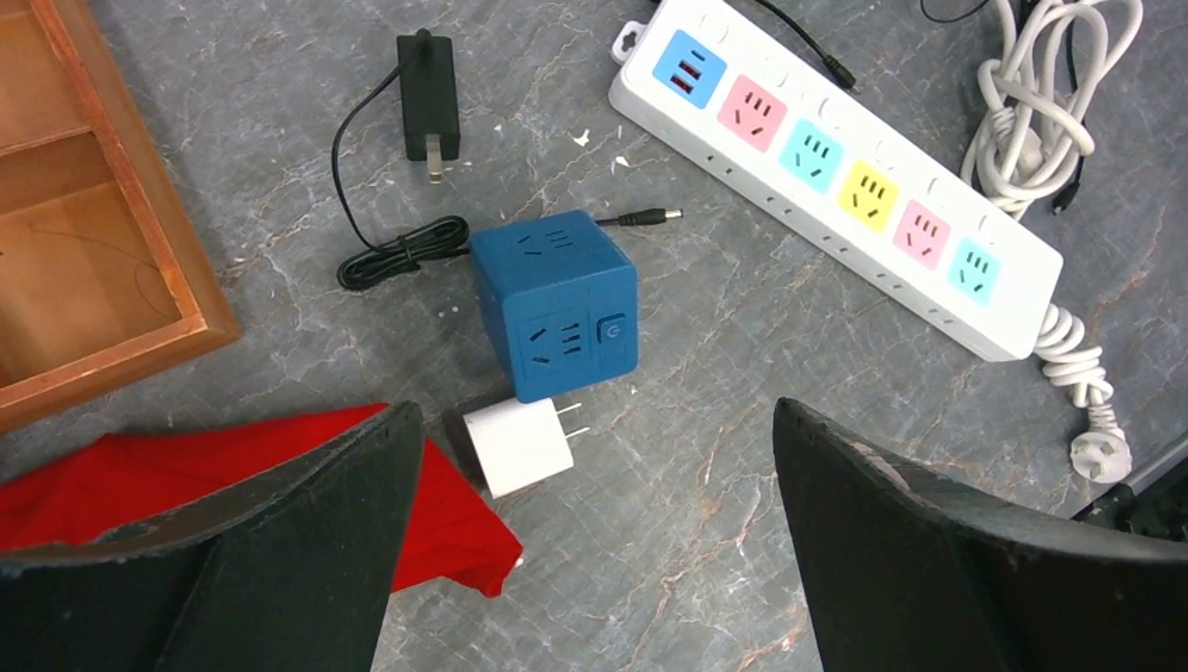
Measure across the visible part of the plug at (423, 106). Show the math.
Actual size ≈ 2.5 cm
Opposite edges: (403, 109), (457, 103)
Apparent size = √((457 − 403)² + (109 − 103)²) = 54 px
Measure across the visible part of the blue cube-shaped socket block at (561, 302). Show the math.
Actual size ≈ 8.0 cm
Opposite edges: (540, 218), (582, 387)
Apparent size = √((582 − 540)² + (387 − 218)²) = 174 px
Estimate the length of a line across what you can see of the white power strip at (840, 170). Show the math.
Actual size ≈ 8.1 cm
Opposite edges: (799, 232), (877, 118)
Apparent size = √((877 − 799)² + (232 − 118)²) = 138 px
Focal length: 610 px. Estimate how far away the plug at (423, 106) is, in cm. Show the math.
Distance = focal length × actual size ÷ apparent size = 610 × 2.5 ÷ 54 = 28.2 cm
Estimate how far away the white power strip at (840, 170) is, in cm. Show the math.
Distance = focal length × actual size ÷ apparent size = 610 × 8.1 ÷ 138 = 35.8 cm
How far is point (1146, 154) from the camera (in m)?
0.456
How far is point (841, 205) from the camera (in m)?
0.340
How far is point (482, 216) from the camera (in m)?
0.317
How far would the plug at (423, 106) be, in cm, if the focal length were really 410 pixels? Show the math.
Distance = focal length × actual size ÷ apparent size = 410 × 2.5 ÷ 54 = 19.0 cm
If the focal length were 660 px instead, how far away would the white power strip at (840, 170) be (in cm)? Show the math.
Distance = focal length × actual size ÷ apparent size = 660 × 8.1 ÷ 138 = 38.7 cm
